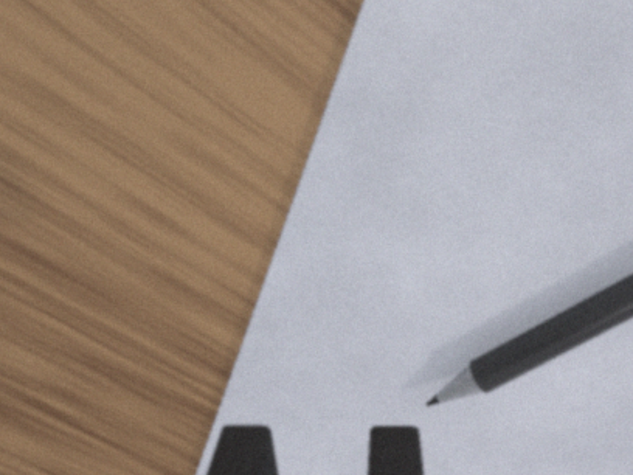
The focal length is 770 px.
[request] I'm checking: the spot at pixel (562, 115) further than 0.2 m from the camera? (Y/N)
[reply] N.
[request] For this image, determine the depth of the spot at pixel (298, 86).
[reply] About 0.134 m.
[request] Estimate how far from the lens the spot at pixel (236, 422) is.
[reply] About 0.186 m.
